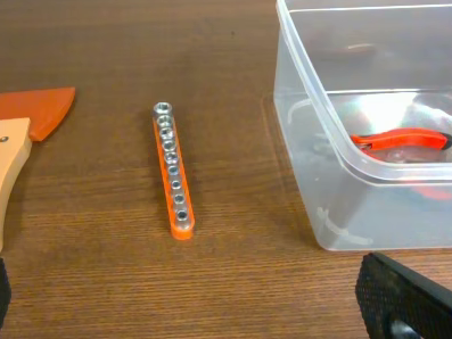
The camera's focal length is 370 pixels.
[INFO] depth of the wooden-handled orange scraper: 31.7 centimetres.
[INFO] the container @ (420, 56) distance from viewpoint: 32.8 centimetres.
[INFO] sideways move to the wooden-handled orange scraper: Left by 14.6 centimetres.
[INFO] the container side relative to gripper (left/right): Right.
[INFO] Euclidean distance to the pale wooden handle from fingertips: 24.6 centimetres.
